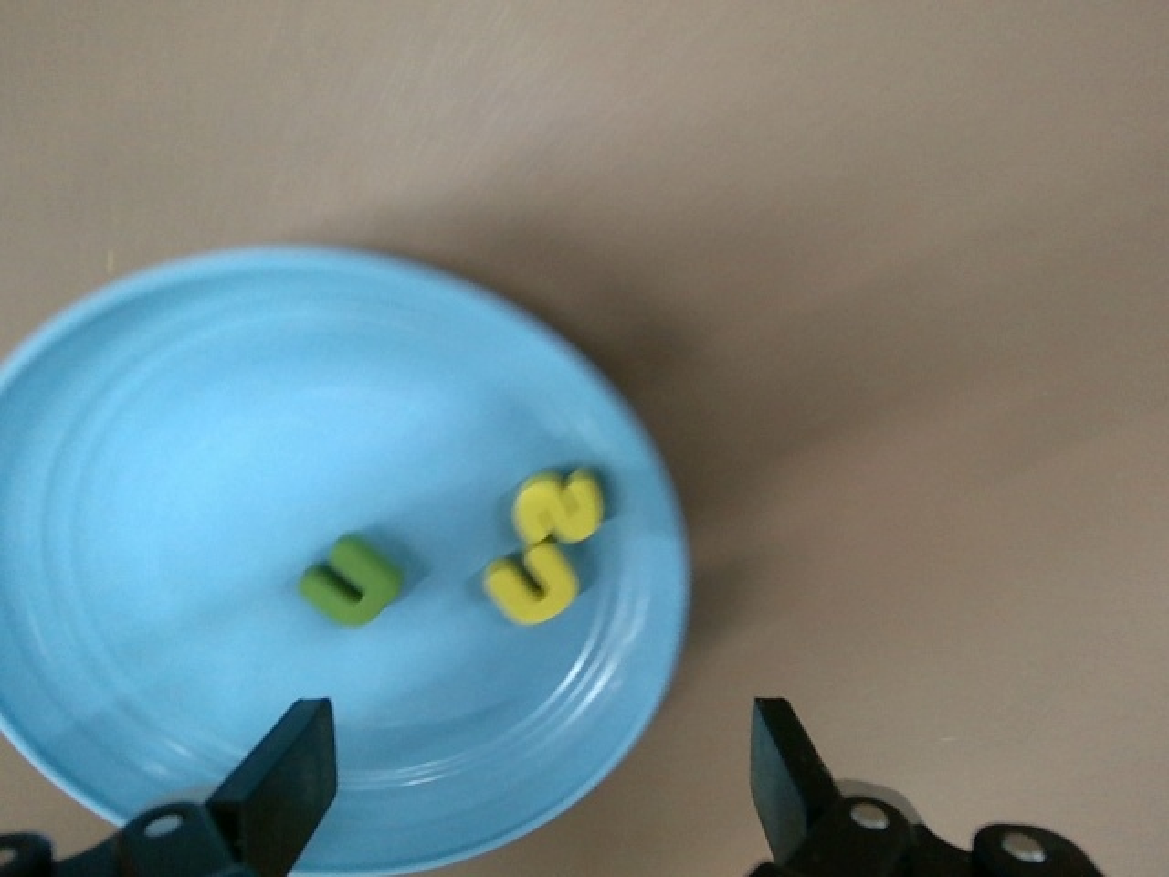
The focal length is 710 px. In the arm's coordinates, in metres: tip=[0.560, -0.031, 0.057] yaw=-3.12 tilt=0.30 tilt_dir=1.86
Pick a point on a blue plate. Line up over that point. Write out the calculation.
Blue plate: at (238, 410)
Going straight down, the gripper lands at: (540, 588)
Gap right in the image ≈ -0.080 m
Gap up in the image ≈ 0.058 m
Image right, in the arm's axes = (cos(yaw), sin(yaw)) = (cos(-3.12), sin(-3.12)) = (-1.000, -0.022)
Image up, in the arm's axes = (-sin(yaw), cos(yaw)) = (0.022, -1.000)
Move = gap right × image right + gap up × image up = -0.080 × (-1.000, -0.022) + 0.058 × (0.022, -1.000) = (0.081, -0.056) m
Goal = tip + move = (0.560, -0.031) + (0.081, -0.056) = (0.641, -0.087) m
Distance to move = √(0.081² + (-0.056)²) = 0.098 m
Lined up already (within 0.02 m)? 0.098 ≥ 0.02, so no
